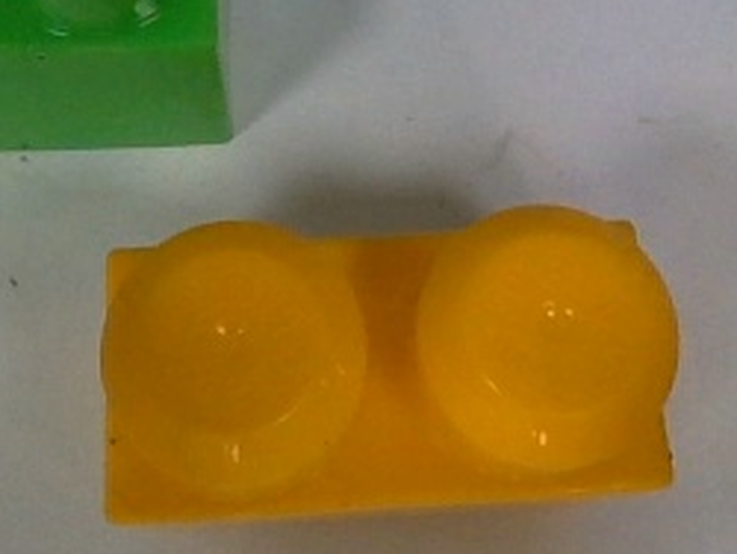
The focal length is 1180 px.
What's the depth to the yellow block at [490, 363], in centimetres? Roughly is fine. Reply in plain English.
Somewhere near 12 cm.
How broad is the yellow block at [490, 363], in centimetres? Roughly is fine. Reply in plain English.
Somewhere near 3 cm.
The yellow block at [490, 363] length, in centimetres? Roughly is fine. Reply in plain English.
Somewhere around 6 cm.
